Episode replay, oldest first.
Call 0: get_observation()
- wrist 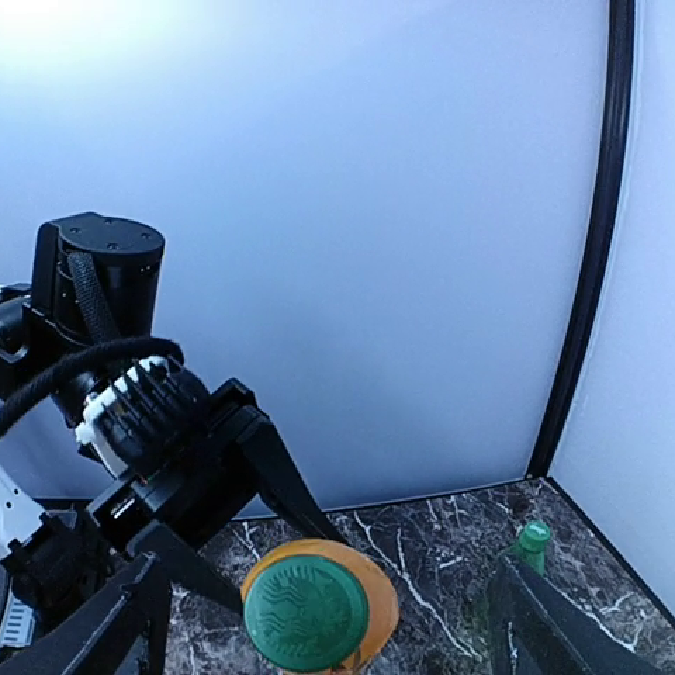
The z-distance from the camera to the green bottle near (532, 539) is 17.1 inches.
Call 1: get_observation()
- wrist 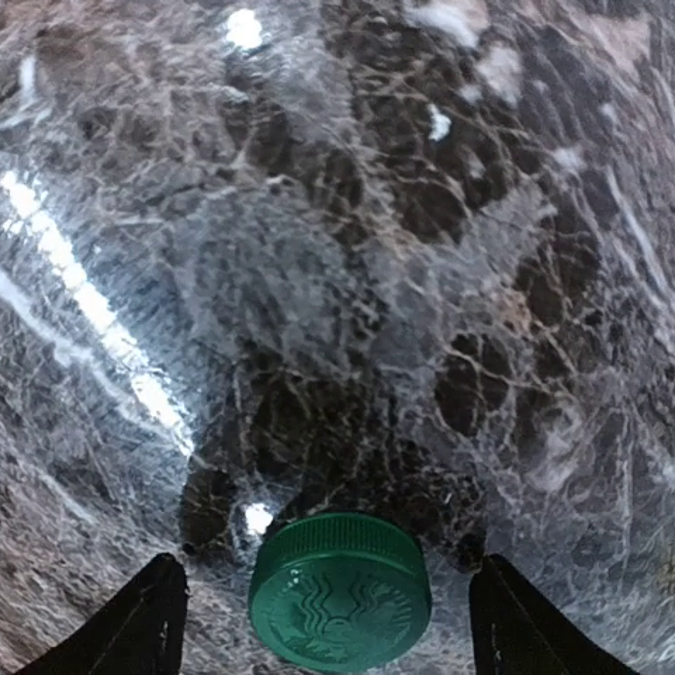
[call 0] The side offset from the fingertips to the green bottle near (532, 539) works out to 8.1 inches right.
